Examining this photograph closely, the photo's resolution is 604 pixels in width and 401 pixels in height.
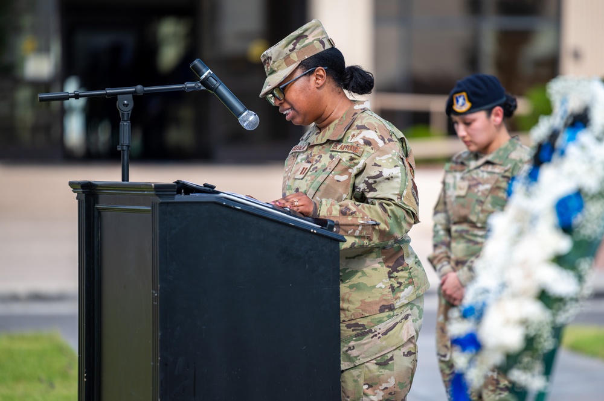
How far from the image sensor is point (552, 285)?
280 cm

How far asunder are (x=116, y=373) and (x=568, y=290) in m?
2.46

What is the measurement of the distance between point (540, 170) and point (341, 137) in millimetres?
2595

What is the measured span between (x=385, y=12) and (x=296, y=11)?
1.57 m

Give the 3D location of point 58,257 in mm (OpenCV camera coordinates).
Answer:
(-3076, 724, 21516)

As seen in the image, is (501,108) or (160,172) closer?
(501,108)

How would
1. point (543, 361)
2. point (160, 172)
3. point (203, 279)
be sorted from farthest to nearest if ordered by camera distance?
1. point (160, 172)
2. point (203, 279)
3. point (543, 361)

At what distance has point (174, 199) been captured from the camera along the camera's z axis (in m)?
4.37

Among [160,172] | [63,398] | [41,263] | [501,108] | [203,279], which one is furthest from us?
[160,172]

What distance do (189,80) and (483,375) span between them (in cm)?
2847

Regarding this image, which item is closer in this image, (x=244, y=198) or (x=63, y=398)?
(x=244, y=198)

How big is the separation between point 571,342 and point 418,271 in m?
8.56

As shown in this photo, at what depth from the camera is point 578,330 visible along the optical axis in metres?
15.2

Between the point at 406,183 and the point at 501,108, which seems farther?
the point at 501,108

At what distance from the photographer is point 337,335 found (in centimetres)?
486

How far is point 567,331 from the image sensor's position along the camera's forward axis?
48.9 feet

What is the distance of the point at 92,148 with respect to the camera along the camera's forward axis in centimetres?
3356

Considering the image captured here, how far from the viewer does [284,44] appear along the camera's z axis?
5.60 m

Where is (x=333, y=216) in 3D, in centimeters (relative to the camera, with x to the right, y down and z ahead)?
(10, 5, 517)

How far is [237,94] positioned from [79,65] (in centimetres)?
460

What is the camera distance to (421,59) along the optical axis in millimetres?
30500

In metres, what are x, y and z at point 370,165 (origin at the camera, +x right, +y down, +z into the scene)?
(0.22, -0.11, 5.45)

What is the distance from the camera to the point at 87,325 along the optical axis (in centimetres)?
528
